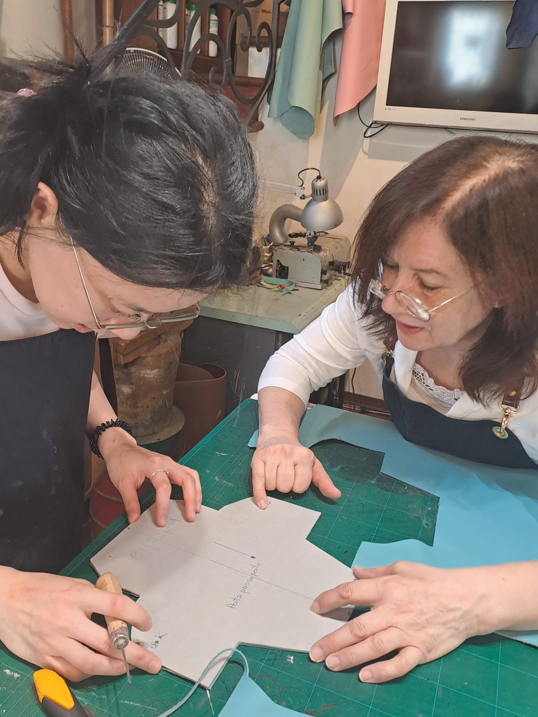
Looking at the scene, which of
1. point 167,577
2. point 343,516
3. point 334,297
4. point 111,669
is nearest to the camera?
point 111,669

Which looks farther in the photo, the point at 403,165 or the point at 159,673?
the point at 403,165

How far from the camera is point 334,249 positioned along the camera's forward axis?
240 centimetres

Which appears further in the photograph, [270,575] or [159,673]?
[270,575]

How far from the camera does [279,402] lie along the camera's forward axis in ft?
4.12

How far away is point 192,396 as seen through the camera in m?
2.10

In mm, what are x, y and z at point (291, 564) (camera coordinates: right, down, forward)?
(35, 322, 891)

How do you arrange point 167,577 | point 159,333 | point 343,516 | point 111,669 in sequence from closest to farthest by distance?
point 111,669
point 167,577
point 343,516
point 159,333

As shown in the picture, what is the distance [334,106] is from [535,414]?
200 centimetres

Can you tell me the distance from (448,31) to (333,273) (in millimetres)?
1063

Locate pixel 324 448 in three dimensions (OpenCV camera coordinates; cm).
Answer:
(12, 19, 123)

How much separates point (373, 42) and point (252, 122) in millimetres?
604

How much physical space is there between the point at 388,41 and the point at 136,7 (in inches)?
43.7

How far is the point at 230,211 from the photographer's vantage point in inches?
27.6

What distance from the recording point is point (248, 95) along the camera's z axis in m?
2.56

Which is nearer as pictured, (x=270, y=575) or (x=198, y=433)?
(x=270, y=575)

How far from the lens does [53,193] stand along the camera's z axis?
0.68 m

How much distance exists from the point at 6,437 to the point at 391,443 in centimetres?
76

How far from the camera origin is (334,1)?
2.27 m

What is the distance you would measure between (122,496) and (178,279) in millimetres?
502

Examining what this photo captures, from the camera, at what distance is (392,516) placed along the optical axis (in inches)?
40.2

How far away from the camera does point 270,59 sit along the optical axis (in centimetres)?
249

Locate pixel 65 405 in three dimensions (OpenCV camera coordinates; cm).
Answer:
(-36, 8, 101)
